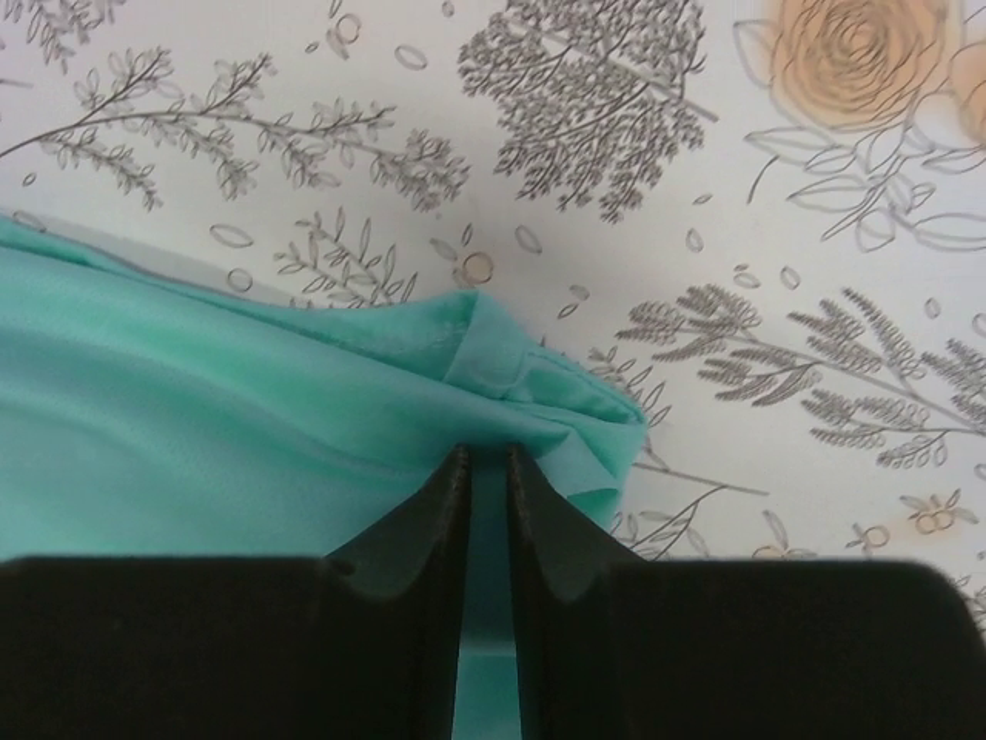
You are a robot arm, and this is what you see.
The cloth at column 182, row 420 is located 79mm from the end effector's fingertips.
